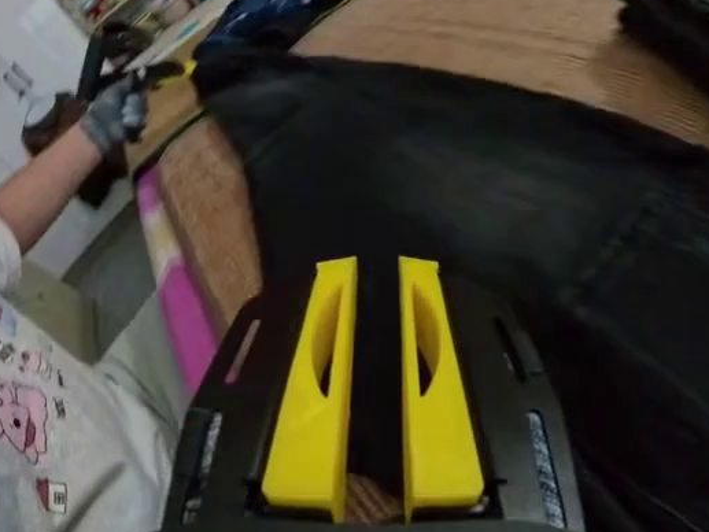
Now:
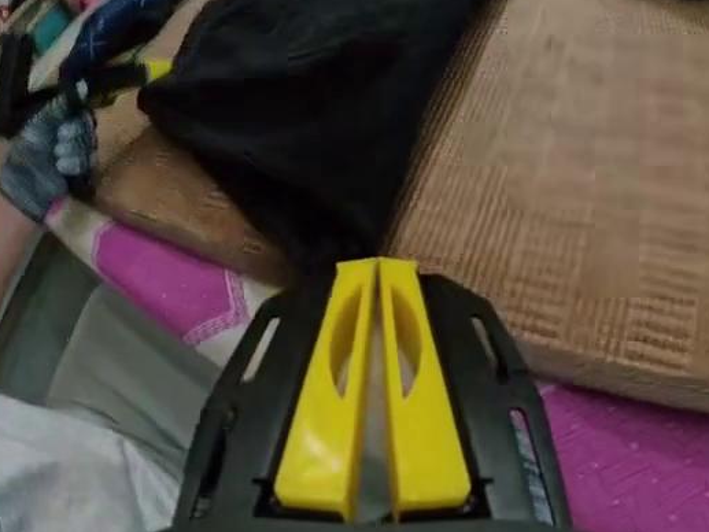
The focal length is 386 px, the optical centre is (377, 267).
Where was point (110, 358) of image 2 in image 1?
[166, 360]
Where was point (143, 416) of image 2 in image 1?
[175, 427]
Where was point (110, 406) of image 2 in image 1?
[153, 404]
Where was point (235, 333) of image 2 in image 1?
hidden
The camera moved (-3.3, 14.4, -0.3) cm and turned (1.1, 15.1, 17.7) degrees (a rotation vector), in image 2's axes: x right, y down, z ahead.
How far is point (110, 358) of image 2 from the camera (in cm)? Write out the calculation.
Match in image 1: (166, 360)
Lens distortion: too large to triangulate
Depth ≈ 43.9 cm
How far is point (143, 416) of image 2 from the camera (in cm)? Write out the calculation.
Match in image 1: (175, 427)
Lens distortion: too large to triangulate
Depth ≈ 37.4 cm
